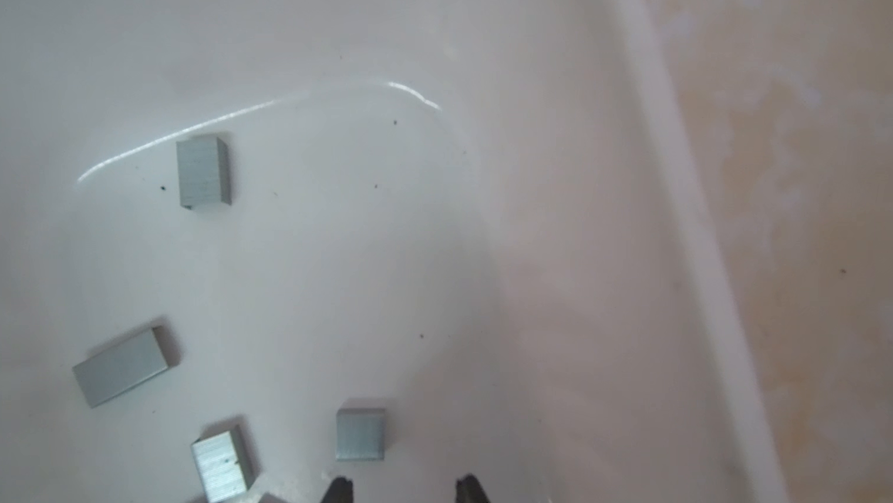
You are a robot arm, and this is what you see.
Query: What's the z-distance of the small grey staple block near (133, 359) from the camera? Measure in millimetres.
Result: The camera is 117 millimetres from the small grey staple block near (133, 359).
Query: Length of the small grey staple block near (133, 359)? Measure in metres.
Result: My estimate is 0.03 metres.
